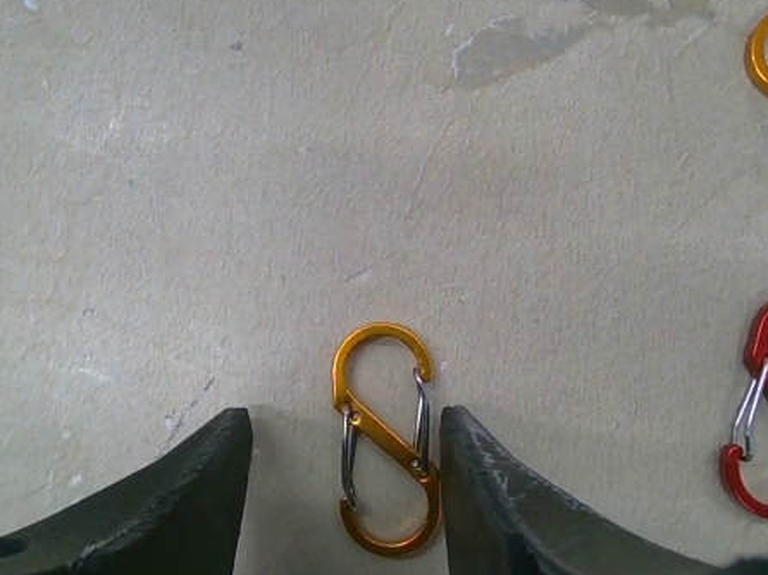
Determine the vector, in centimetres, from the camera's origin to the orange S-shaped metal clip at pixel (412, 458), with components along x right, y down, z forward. (0.7, 3.3, 15.0)
